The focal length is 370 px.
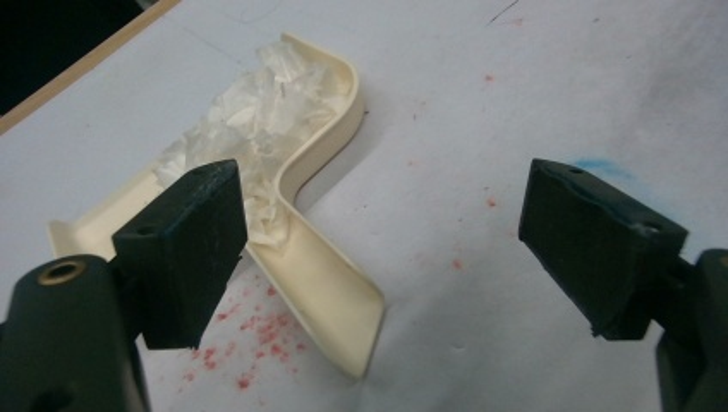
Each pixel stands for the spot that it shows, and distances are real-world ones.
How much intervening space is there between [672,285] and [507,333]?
66mm

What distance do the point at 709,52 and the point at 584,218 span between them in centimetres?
14.3

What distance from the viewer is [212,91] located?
25.5cm

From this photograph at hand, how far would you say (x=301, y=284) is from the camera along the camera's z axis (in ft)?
0.51

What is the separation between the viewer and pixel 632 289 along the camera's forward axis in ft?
0.22

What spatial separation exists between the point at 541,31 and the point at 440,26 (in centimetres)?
5.6

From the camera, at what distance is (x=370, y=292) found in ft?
0.48

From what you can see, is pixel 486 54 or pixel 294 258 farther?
pixel 486 54

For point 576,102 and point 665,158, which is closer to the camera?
point 665,158

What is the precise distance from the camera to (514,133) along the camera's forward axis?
6.46 inches

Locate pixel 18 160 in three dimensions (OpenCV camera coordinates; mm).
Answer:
(-267, -35, 285)

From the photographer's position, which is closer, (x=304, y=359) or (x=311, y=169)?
(x=304, y=359)

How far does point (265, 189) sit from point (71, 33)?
168.9cm

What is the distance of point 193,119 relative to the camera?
244 mm

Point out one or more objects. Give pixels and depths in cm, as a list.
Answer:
- dustpan (321,265): 15.9 cm

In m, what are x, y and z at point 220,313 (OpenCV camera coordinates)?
(-0.062, 0.046, 0.160)

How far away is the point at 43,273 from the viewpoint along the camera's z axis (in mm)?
69

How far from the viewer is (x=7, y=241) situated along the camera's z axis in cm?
23.6
